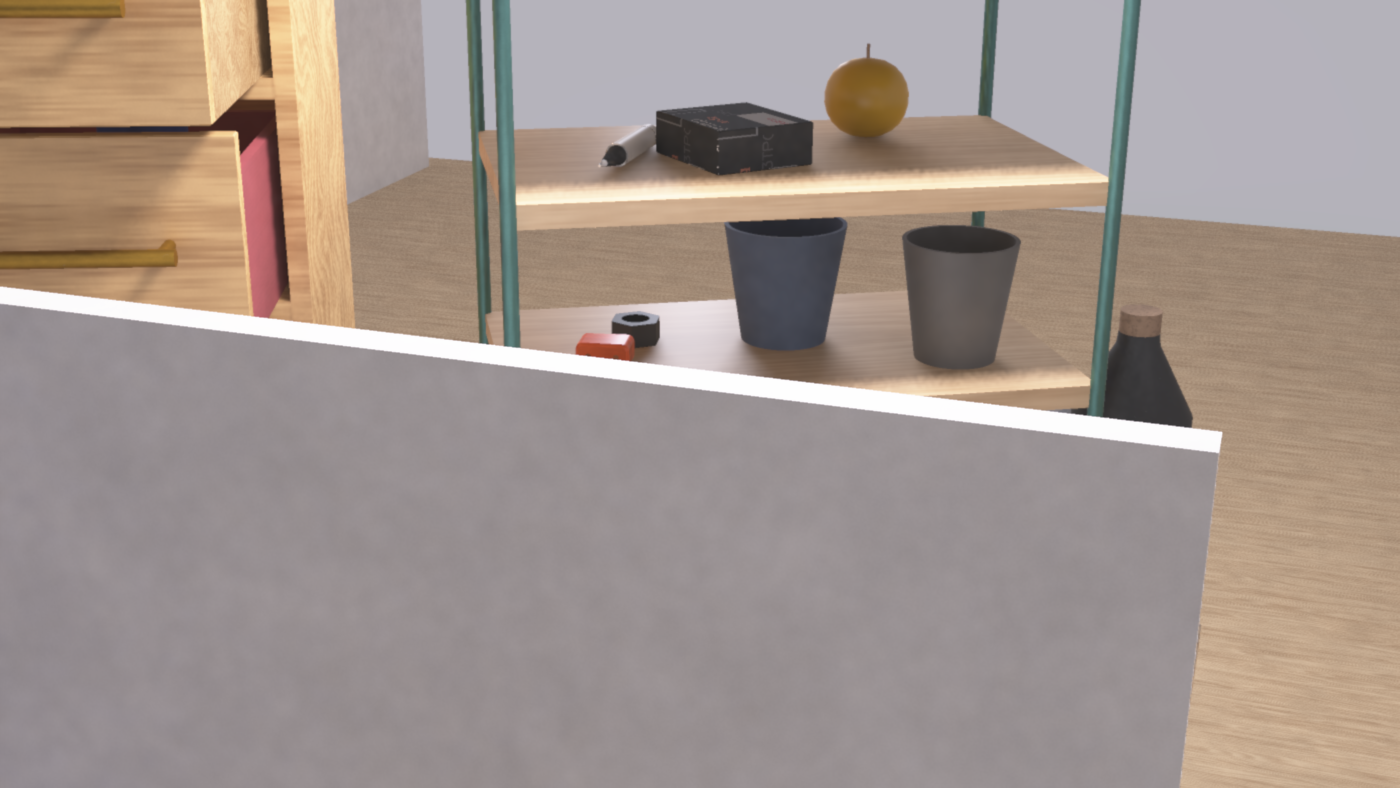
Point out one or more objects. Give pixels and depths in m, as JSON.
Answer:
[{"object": "box", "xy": [734, 138], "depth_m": 1.088}, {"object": "nut", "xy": [637, 327], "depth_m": 1.192}]

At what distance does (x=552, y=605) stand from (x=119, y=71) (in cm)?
47.3

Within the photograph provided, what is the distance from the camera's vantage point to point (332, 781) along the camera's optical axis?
731 mm

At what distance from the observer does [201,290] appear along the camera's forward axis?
1.06 meters

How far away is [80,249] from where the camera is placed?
3.425 feet

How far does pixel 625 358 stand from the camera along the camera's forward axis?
3.763 ft

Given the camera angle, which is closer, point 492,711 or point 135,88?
point 492,711

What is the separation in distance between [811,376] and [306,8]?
44.0cm

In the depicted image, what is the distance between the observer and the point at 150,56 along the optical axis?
948mm

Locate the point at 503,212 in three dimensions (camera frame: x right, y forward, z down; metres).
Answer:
(-0.117, 1.006, -0.108)

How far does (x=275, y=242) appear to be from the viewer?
1.18 meters

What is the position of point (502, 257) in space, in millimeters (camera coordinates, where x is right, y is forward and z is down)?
(-119, 1017, -82)

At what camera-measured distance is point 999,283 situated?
3.726ft

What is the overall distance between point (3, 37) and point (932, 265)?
586mm

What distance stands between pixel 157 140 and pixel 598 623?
527mm

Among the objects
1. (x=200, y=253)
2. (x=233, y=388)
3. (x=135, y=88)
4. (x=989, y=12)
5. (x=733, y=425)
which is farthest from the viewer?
(x=989, y=12)

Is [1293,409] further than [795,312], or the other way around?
[1293,409]

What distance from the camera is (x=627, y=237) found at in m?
5.21
